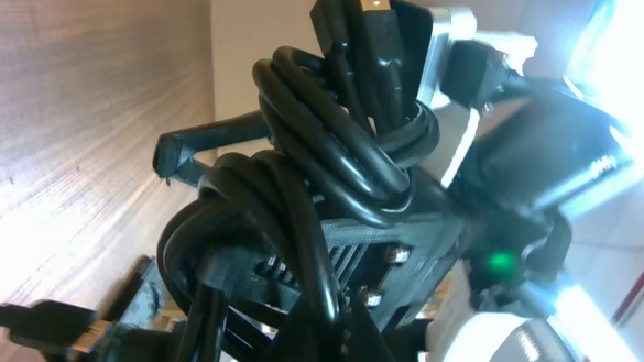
### Give me the depth of the spot at (642, 23).
[A] 934 millimetres
[B] 1948 millimetres
[C] 448 millimetres
[B] 1948 millimetres

### Give me the depth of the spot at (199, 29).
[A] 433 millimetres
[B] 699 millimetres
[C] 166 millimetres
[D] 269 millimetres
[B] 699 millimetres

### Give me the depth of the spot at (383, 12).
[A] 133 millimetres
[B] 29 millimetres
[C] 62 millimetres
[D] 282 millimetres
[A] 133 millimetres

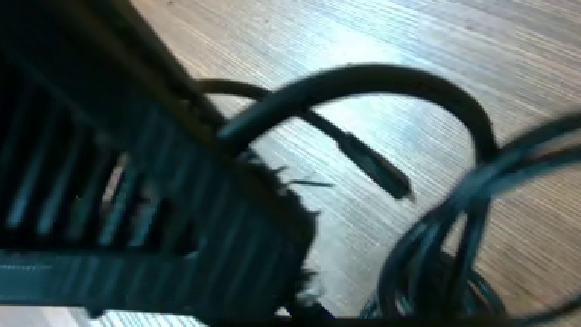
### Give me the depth of the spot at (498, 222).
[A] 287 millimetres
[B] 627 millimetres
[A] 287 millimetres

### Give me the depth of the spot at (49, 133).
[A] 38 millimetres
[B] 75 millimetres
[B] 75 millimetres

### Give me the depth of the spot at (457, 29).
[A] 681 millimetres
[B] 329 millimetres
[B] 329 millimetres

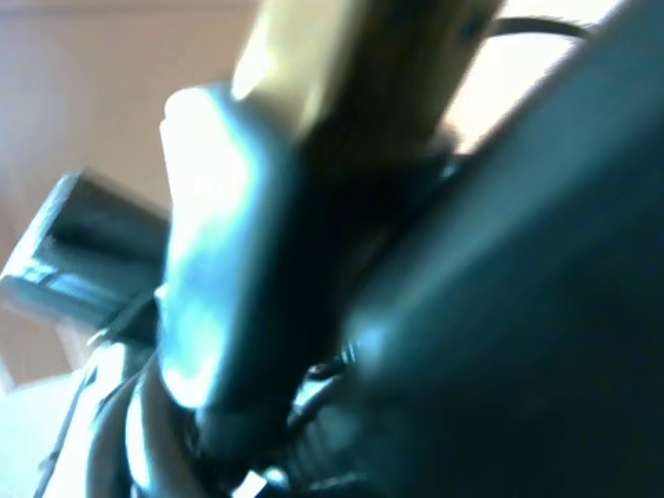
### Give me the depth of the spot at (275, 289).
[A] 79 millimetres
[B] 130 millimetres
[A] 79 millimetres

### Give me the depth of the spot at (274, 361).
[A] 308 millimetres
[B] 592 millimetres
[C] 160 millimetres
[D] 83 millimetres
[D] 83 millimetres

### Give me the depth of the spot at (14, 331).
[A] 516 millimetres
[B] 288 millimetres
[C] 923 millimetres
[D] 161 millimetres
[C] 923 millimetres

